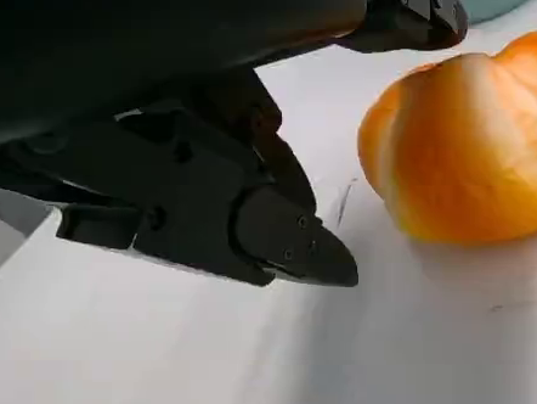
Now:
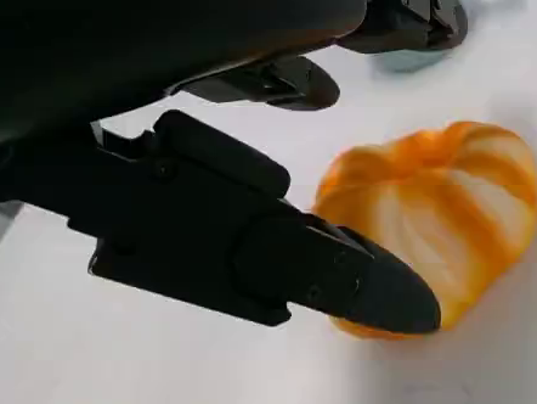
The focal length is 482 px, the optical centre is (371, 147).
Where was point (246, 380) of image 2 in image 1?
[286, 319]
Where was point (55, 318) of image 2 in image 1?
[79, 286]
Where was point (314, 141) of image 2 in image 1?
[377, 96]
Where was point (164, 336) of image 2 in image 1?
[194, 287]
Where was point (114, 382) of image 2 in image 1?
[131, 339]
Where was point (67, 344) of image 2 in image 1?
[87, 309]
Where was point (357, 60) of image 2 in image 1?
hidden
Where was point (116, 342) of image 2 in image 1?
[139, 300]
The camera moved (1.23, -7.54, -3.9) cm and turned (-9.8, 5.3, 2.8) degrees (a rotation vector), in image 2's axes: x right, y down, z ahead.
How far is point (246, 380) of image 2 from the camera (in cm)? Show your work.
In image 1: (286, 319)
Lens distortion: small
Corrected for the turn = (286, 319) rotated by (9.8, -5.3, -2.8) degrees = (250, 238)
Disparity in y = 238 - 380 = -142 px
Pixels from centre = 238 - 147 = 91 px
Depth = (focal length * move down - pixels from centre * move ahead) / disparity = (482 * (-7.54) - 91 * (-3.9)) / (-142) = (-3634.28 - (-354.9)) / (-142) = -3279.38 / (-142) = 23.1 cm
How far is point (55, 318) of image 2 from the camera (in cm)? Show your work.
In image 1: (79, 286)
Lens distortion: too large to triangulate
Depth ≈ 34.5 cm
